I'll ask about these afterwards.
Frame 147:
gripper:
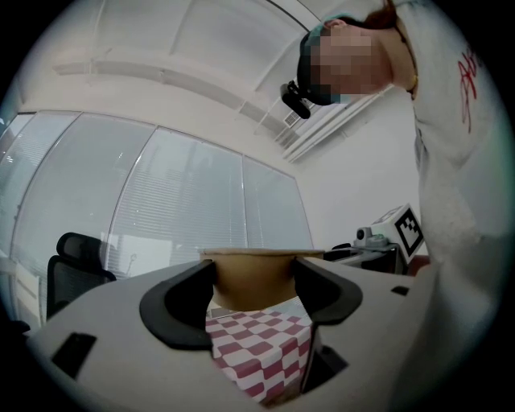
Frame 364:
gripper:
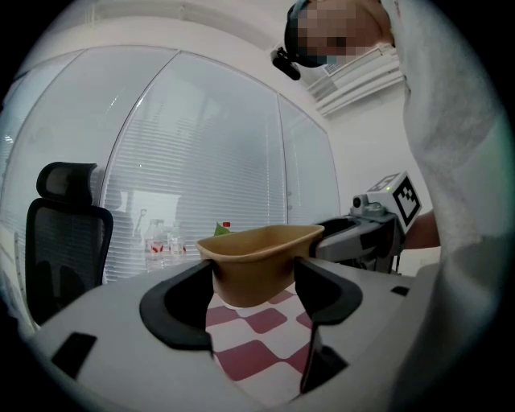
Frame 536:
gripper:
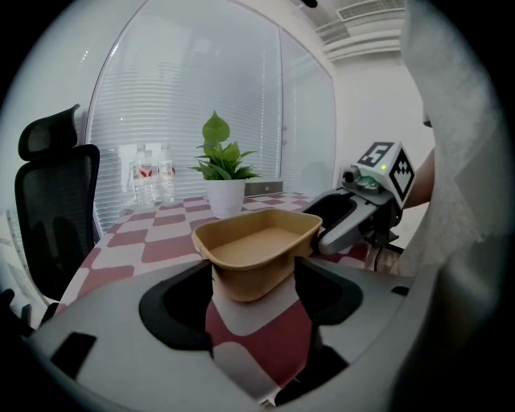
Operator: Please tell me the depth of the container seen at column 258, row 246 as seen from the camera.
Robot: 0.14 meters
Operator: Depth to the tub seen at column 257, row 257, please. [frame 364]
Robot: 0.08 meters
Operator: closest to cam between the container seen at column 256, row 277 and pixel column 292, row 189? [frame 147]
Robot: the container seen at column 256, row 277
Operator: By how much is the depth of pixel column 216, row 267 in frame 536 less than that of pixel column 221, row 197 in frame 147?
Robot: 1.03 meters
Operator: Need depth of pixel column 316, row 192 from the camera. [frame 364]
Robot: 1.18 meters
